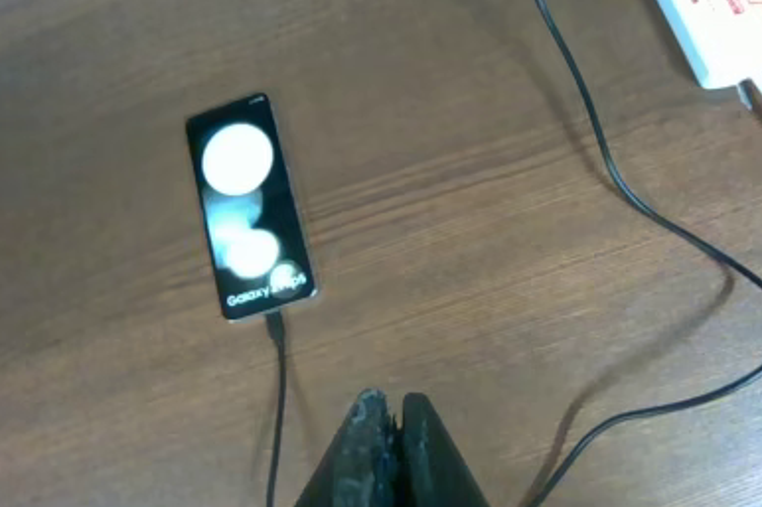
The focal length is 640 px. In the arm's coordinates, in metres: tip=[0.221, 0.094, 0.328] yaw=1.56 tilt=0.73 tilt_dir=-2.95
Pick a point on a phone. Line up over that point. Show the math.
Phone: at (261, 265)
Where the gripper would land: (494, 386)
Offset right in the image ≈ -0.163 m
Offset up in the image ≈ 0.082 m
Image right, in the arm's axes = (cos(yaw), sin(yaw)) = (cos(1.56), sin(1.56)) = (0.011, 1.000)
Image up, in the arm's axes = (-sin(yaw), cos(yaw)) = (-1.000, 0.011)
Move = offset right × image right + offset up × image up = -0.163 × (0.011, 1.000) + 0.082 × (-1.000, 0.011) = (-0.084, -0.162) m
New position = tip + move = (0.221, 0.094) + (-0.084, -0.162) = (0.137, -0.068) m
Length of the move = √((-0.084)² + (-0.162)²) = 0.182 m
Lined up already (within 0.02 m)? 0.182 ≥ 0.02, so no
